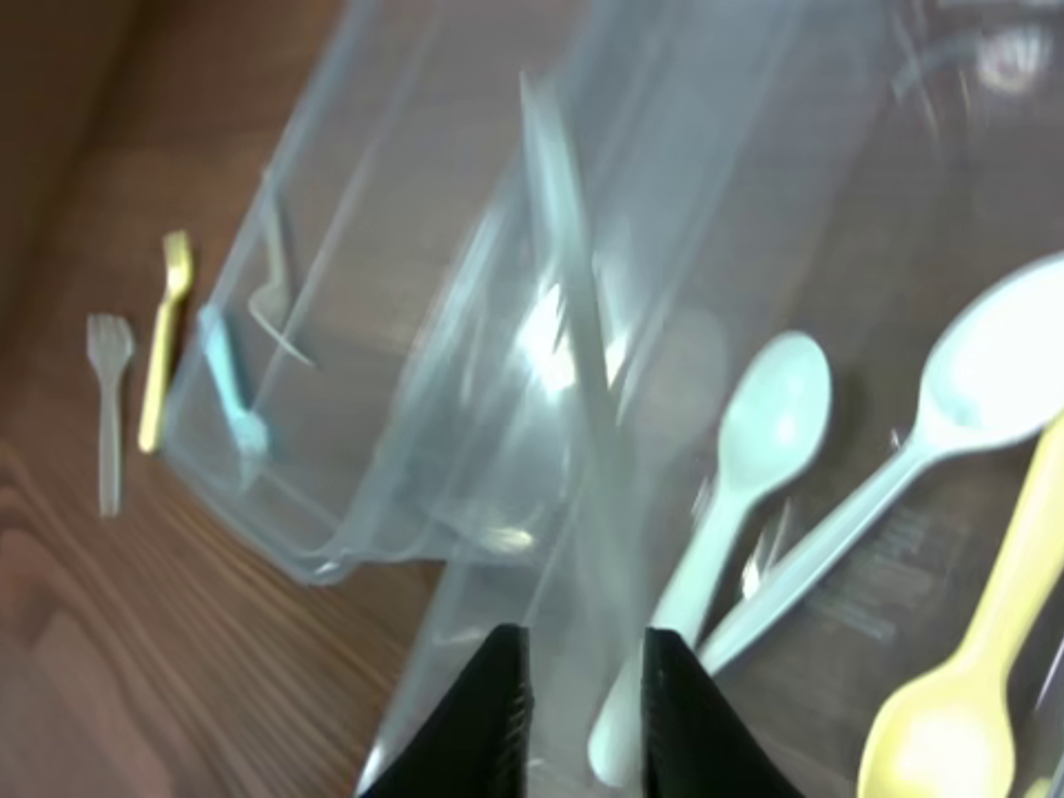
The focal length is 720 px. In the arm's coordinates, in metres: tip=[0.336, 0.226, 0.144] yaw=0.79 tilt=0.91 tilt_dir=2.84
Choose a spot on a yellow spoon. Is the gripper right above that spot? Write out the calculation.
Yellow spoon: pixel (1047, 544)
Where the gripper would land: (835, 662)
Error right in the image ≈ 0.060 m
Error up in the image ≈ 0.029 m
Image right, in the arm's axes = (cos(yaw), sin(yaw)) = (cos(0.79), sin(0.79)) = (0.704, 0.710)
Image up, in the arm's axes = (-sin(yaw), cos(yaw)) = (-0.710, 0.704)
Move = error right × image right + error up × image up = 0.060 × (0.704, 0.710) + 0.029 × (-0.710, 0.704) = (0.022, 0.063) m
Target = tip + move = (0.336, 0.226) + (0.022, 0.063) = (0.358, 0.289) m
Distance to move = √(0.022² + 0.063²) = 0.067 m
Lined up (within 0.02 m)? 0.067 ≥ 0.02, so no
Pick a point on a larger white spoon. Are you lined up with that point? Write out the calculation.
Larger white spoon: pixel (1014, 344)
Where the gripper would land: (835, 662)
Error right in the image ≈ 0.061 m
Error up in the image ≈ 0.083 m
Image right, in the arm's axes = (cos(yaw), sin(yaw)) = (cos(0.79), sin(0.79)) = (0.704, 0.710)
Image up, in the arm's axes = (-sin(yaw), cos(yaw)) = (-0.710, 0.704)
Move = error right × image right + error up × image up = 0.061 × (0.704, 0.710) + 0.083 × (-0.710, 0.704) = (-0.016, 0.102) m
Target = tip + move = (0.336, 0.226) + (-0.016, 0.102) = (0.320, 0.328) m
Distance to move = √((-0.016)² + 0.102²) = 0.103 m
Lined up (within 0.02 m)? 0.103 ≥ 0.02, so no
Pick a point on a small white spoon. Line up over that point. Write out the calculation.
Small white spoon: pixel (763, 433)
Where the gripper would land: (835, 662)
Error right in the image ≈ -0.015 m
Error up in the image ≈ 0.072 m
Image right, in the arm's axes = (cos(yaw), sin(yaw)) = (cos(0.79), sin(0.79)) = (0.704, 0.710)
Image up, in the arm's axes = (-sin(yaw), cos(yaw)) = (-0.710, 0.704)
Move = error right × image right + error up × image up = -0.015 × (0.704, 0.710) + 0.072 × (-0.710, 0.704) = (-0.062, 0.040) m
Target = tip + move = (0.336, 0.226) + (-0.062, 0.040) = (0.274, 0.266) m
Distance to move = √((-0.062)² + 0.040²) = 0.074 m
Lined up before the move (within 0.02 m)? 0.074 ≥ 0.02, so no
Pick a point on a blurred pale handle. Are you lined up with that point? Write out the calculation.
Blurred pale handle: pixel (557, 264)
Where the gripper would land: (835, 662)
Error right in the image ≈ -0.102 m
Error up in the image ≈ 0.164 m
Image right, in the arm's axes = (cos(yaw), sin(yaw)) = (cos(0.79), sin(0.79)) = (0.704, 0.710)
Image up, in the arm's axes = (-sin(yaw), cos(yaw)) = (-0.710, 0.704)
Move = error right × image right + error up × image up = -0.102 × (0.704, 0.710) + 0.164 × (-0.710, 0.704) = (-0.188, 0.043) m
Target = tip + move = (0.336, 0.226) + (-0.188, 0.043) = (0.148, 0.269) m
Distance to move = √((-0.188)² + 0.043²) = 0.193 m
Lined up (within 0.02 m)? 0.193 ≥ 0.02, so no
